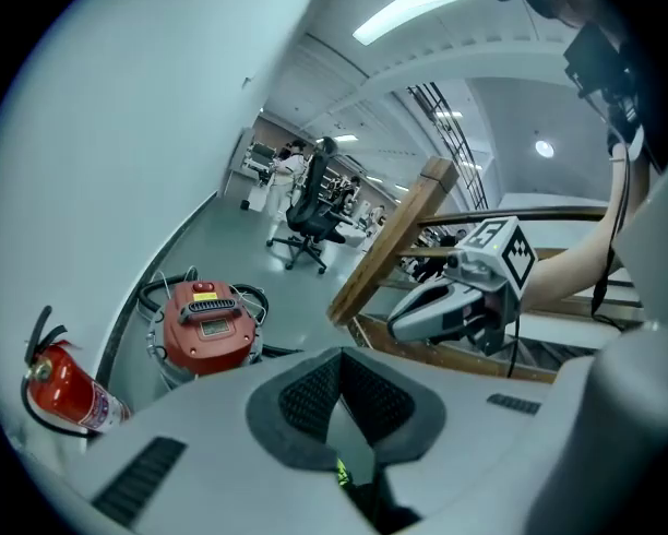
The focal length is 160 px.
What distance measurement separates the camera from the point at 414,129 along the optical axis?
215.5 cm

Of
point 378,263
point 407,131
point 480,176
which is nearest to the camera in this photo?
point 378,263

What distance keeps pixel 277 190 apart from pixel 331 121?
2.941m

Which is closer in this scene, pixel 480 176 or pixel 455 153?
pixel 455 153

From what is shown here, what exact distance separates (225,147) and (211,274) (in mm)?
1433

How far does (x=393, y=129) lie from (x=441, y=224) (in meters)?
2.892

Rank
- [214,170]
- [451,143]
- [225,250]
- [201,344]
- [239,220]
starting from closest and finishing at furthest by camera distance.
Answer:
[201,344], [225,250], [214,170], [239,220], [451,143]

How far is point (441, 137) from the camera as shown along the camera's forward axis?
2.566 metres

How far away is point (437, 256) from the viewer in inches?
28.98

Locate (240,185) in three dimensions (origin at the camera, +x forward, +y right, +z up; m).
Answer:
(2.022, -1.319, 1.162)

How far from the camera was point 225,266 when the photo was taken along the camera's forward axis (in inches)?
41.94

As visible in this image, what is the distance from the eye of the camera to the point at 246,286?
0.985 metres

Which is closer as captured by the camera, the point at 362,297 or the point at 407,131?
the point at 362,297

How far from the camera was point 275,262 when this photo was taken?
1.454m

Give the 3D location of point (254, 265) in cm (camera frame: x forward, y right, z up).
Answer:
(126.3, -63.8, 1.4)

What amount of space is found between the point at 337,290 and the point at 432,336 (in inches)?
58.12

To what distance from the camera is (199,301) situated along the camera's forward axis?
29.9cm

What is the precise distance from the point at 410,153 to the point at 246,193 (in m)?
3.650

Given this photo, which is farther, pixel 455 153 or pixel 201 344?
pixel 455 153

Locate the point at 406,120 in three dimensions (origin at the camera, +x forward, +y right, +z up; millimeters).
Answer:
(2041, 1173, 2424)

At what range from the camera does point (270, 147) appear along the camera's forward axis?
3.891m

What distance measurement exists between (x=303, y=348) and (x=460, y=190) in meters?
4.709

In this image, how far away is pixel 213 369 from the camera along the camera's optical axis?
271 mm
